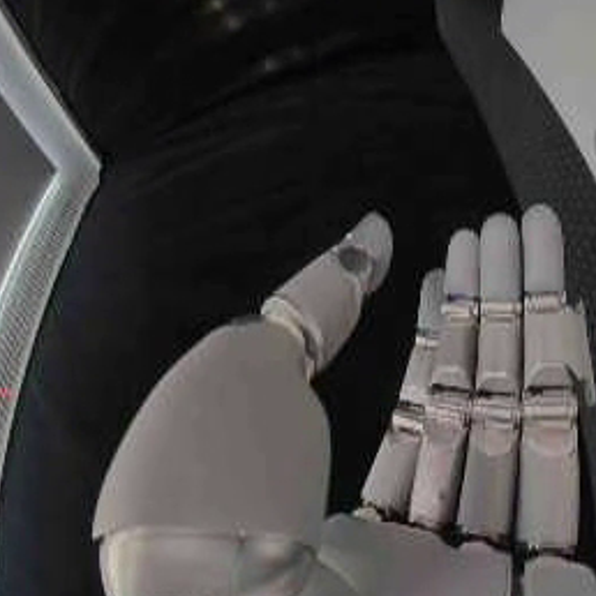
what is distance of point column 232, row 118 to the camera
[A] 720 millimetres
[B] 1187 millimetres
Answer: B
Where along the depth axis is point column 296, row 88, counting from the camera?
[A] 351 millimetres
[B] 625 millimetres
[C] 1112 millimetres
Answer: C
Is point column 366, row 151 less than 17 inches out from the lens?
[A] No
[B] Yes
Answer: A
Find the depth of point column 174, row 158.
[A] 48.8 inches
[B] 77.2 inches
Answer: A
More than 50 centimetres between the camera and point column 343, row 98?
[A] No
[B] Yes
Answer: B
